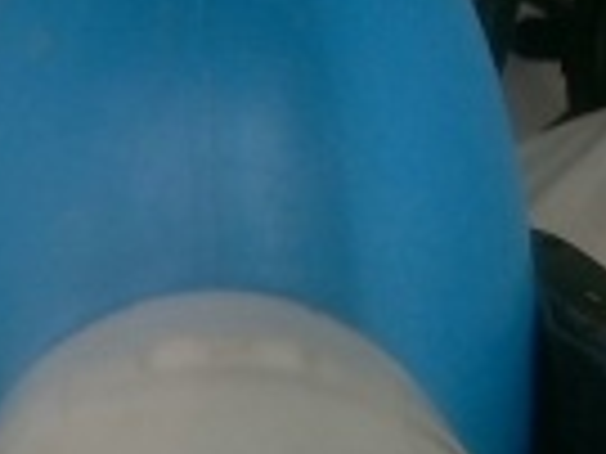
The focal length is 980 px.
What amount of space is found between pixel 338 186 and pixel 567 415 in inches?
1.13

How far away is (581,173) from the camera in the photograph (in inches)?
20.88

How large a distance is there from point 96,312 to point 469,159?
0.036m

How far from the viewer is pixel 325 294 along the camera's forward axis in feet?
0.257

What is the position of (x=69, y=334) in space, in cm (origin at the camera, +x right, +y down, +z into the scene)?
(-1.8, 0.9, 7.6)

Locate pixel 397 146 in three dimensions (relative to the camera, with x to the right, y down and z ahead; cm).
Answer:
(0.7, -0.7, 8.4)

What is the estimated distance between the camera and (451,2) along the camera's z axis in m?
0.096

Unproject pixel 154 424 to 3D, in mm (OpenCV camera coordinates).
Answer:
(-9, 13, 61)

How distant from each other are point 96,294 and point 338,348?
0.020 metres

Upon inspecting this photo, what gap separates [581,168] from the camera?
0.532m

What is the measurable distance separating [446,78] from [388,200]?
0.59 inches

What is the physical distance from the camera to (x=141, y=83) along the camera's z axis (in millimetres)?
79

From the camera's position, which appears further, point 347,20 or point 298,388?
point 347,20

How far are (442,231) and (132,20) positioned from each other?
0.031 m

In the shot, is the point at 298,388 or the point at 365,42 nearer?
the point at 298,388

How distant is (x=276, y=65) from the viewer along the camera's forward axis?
0.266ft

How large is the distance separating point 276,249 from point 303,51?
0.017m

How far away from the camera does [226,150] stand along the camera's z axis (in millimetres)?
78

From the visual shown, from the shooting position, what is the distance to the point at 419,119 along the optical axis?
0.087m

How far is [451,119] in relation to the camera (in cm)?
9.0
